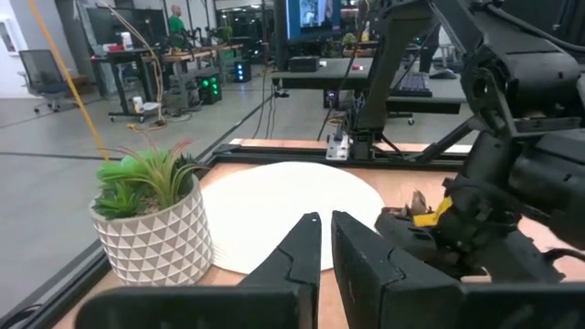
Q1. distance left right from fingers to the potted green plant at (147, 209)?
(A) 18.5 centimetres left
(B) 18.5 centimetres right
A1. A

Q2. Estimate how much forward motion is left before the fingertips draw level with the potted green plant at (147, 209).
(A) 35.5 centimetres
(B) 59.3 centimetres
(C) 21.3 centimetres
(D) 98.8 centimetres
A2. C

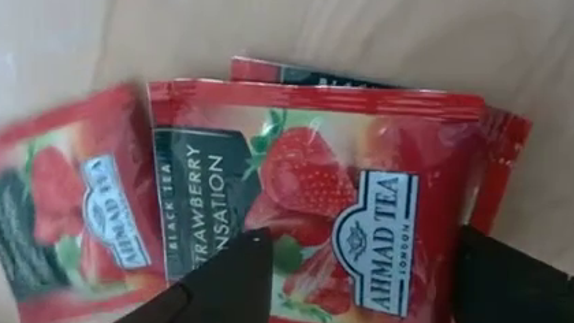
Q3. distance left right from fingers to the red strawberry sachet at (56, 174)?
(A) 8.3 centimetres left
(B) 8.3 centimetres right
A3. A

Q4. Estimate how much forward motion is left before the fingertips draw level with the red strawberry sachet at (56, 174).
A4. 1.9 centimetres.

